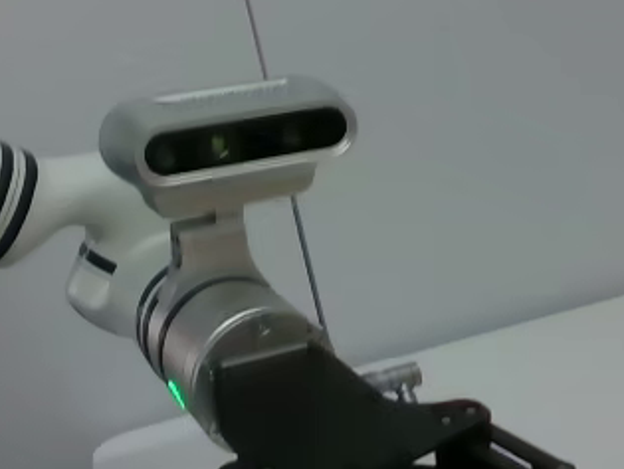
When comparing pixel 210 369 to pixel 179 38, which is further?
pixel 179 38

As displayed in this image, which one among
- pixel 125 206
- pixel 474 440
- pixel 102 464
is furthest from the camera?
pixel 102 464

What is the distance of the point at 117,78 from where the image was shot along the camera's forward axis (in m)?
0.848

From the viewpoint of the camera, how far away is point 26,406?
0.874 metres

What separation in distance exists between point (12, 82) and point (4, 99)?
1.4cm

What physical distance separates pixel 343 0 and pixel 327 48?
0.036 meters

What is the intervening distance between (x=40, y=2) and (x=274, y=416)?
50.2 cm

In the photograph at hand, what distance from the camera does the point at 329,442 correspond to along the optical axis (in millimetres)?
395

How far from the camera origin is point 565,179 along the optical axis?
93.0 cm

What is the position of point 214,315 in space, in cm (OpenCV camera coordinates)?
(-3.8, 3.2, 47.1)

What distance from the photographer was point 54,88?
33.09 inches

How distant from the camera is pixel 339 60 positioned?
0.879 meters

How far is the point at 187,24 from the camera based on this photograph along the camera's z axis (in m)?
0.850

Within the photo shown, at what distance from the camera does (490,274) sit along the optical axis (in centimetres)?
93.0

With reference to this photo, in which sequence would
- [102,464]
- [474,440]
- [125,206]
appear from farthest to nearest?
1. [102,464]
2. [125,206]
3. [474,440]

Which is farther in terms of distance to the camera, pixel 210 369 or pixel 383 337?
pixel 383 337

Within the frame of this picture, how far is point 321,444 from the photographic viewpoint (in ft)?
1.293

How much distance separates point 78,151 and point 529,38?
1.138ft

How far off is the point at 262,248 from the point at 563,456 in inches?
11.81

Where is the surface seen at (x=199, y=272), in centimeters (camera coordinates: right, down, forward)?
(-4.7, 1.6, 50.0)

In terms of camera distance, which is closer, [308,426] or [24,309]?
[308,426]

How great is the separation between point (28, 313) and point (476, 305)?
1.108 ft

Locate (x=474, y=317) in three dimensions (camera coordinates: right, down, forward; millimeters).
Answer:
(126, 65, 933)
